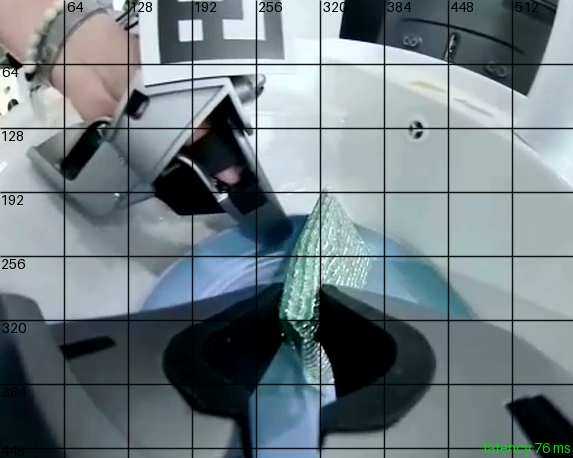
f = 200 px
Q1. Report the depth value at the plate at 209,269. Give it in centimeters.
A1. 14.8 cm

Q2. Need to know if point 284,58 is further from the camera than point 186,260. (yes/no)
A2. no

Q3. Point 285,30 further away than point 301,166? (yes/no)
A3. no

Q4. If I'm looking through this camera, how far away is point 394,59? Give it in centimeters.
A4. 19.3 cm

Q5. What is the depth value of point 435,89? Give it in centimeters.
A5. 13.0 cm

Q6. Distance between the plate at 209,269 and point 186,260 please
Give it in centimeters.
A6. 1.9 cm

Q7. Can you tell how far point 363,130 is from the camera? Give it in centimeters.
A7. 19.9 cm

